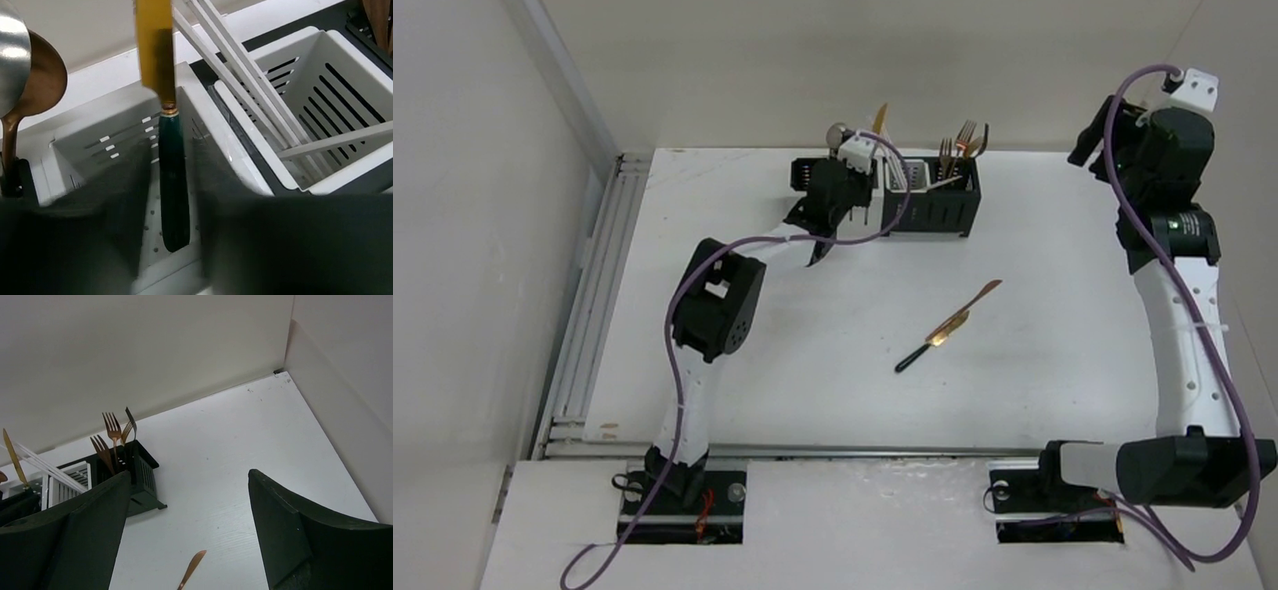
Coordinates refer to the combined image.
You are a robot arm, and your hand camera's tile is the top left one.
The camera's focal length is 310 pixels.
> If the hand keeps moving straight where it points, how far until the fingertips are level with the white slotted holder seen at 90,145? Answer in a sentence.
The remaining forward travel before the fingers are even with the white slotted holder seen at 90,145 is 11 mm.
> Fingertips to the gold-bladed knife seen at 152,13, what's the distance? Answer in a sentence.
The separation between the fingertips and the gold-bladed knife seen at 152,13 measures 62 mm.
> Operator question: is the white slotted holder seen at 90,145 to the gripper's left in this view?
yep
